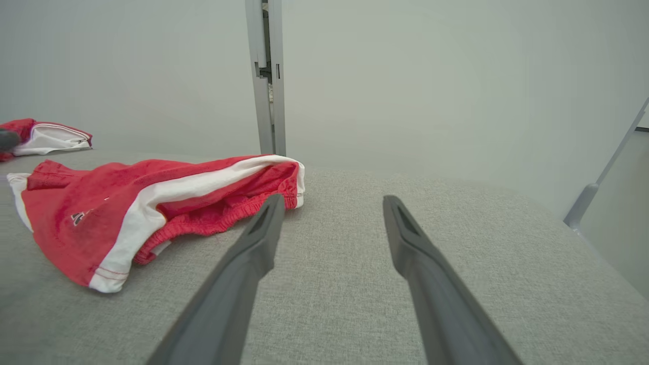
Does the gap between the lens and the spot at (186, 74) exceed 310mm? Yep
Give an estimate of the distance between the spot at (438, 199) and the spot at (510, 138). A rough figure will do. About 492mm
Range to the spot at (559, 46)? A rough figure will do. About 562mm
Depth to the spot at (510, 138), please. A rough figure will do. About 677mm
Depth estimate for the spot at (438, 199), please. A rough figure will do. About 361mm
What depth does the camera see the spot at (241, 38) at? A rough figure will do. About 605mm
What's the distance from my viewpoint to the spot at (453, 85)? A rough figure will do. About 623mm
How far is the spot at (309, 213) from where the picture was taken? A rough figure will do. About 308mm
